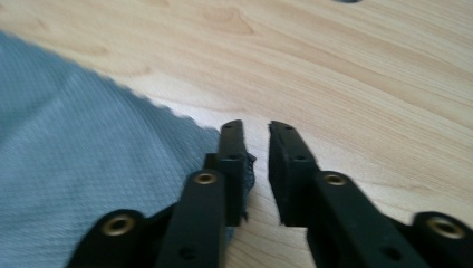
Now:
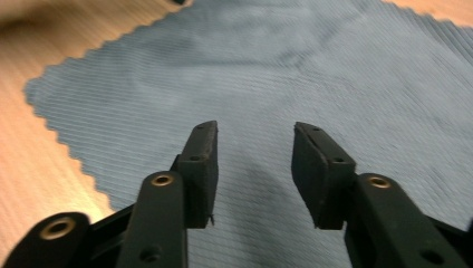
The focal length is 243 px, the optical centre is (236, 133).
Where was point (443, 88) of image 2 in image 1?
hidden
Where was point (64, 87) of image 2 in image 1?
out of view
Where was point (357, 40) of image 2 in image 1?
[31, 153]
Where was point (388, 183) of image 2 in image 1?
on the gripper
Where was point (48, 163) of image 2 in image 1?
out of view
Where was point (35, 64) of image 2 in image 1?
out of view
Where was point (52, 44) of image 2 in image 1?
out of view
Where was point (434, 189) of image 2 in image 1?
out of view
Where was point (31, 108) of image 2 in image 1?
out of view
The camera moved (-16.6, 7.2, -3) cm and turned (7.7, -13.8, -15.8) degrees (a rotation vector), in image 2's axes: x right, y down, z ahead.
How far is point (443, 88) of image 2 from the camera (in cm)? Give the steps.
In image 1: hidden, so can't triangulate
Depth ≈ 15.3 cm
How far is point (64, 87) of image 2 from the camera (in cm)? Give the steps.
In image 1: out of view, so can't triangulate
Depth ≈ 15.7 cm
